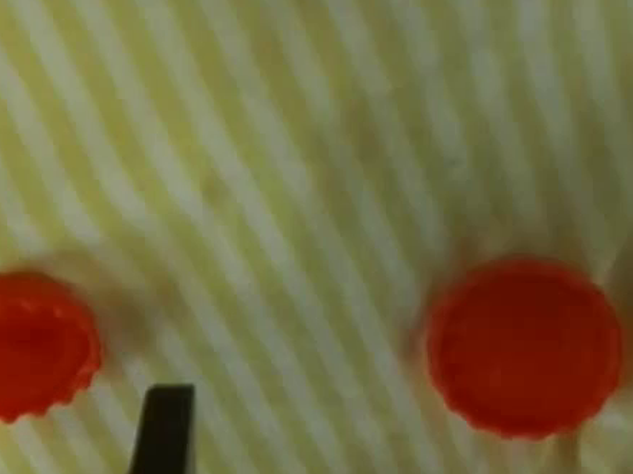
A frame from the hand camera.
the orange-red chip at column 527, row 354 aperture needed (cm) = 3
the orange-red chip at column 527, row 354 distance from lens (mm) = 167
